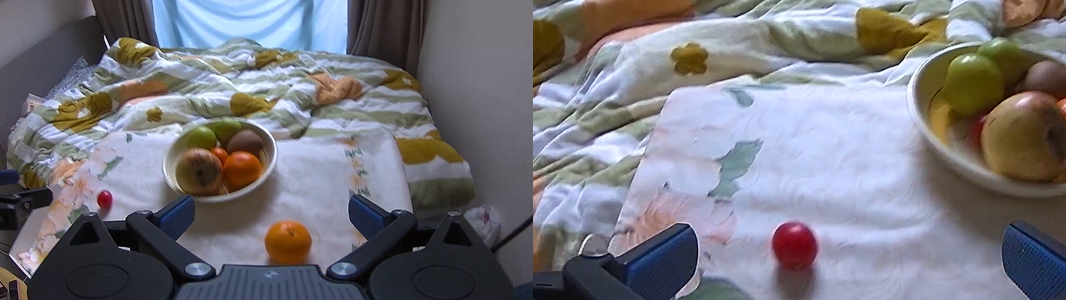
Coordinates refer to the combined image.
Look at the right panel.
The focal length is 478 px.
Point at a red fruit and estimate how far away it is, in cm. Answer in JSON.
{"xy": [794, 245], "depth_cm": 29.2}
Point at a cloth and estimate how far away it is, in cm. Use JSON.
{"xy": [850, 184], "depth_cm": 35.8}
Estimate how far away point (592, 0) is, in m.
0.82
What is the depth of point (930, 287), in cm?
29.0
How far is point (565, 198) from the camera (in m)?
0.55
